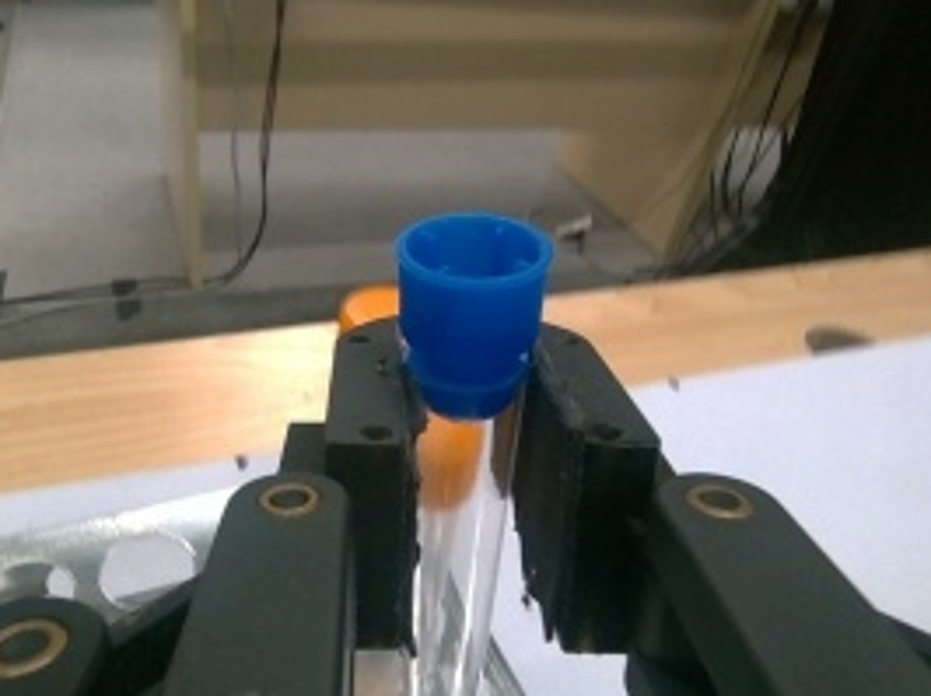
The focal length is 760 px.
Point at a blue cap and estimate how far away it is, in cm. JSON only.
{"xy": [474, 257], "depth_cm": 10.1}
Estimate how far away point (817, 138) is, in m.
1.300
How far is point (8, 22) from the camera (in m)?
2.915
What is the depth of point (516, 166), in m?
2.269
